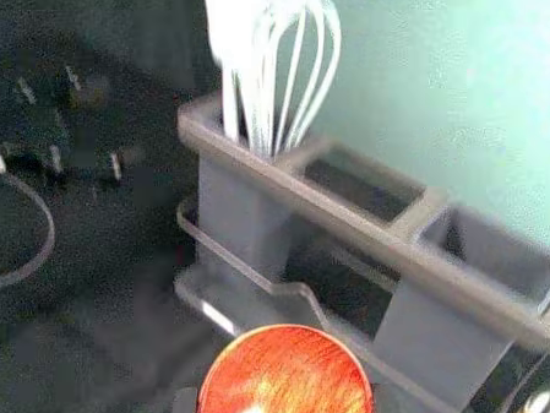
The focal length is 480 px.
Distance to the point at (392,54) exceeds distance to the point at (63,302) by how much in cm? Roughly is fine.
Close to 42 cm.
How far away does the point at (30,255) sit from the point where this was shot in cm? Roughly is fine.
It's 41 cm away.
Which one is more in the foreground, the point at (97,164) or the point at (420,128)?
Should be the point at (97,164).
how far away is the point at (130,112) from the camera in this shot
(Unit: cm) Roughly is fine.
About 60 cm from the camera.
Find out if the point at (156,321) is farther than 60 cm from the camera
Return a boolean.
False
How far is the point at (156,321) located from the point at (97,164) in cm? Roughly is fine.
13 cm
Quick check: how far is the point at (420,128) from the point at (130,112) in cm? Roughly is fine.
Close to 48 cm.
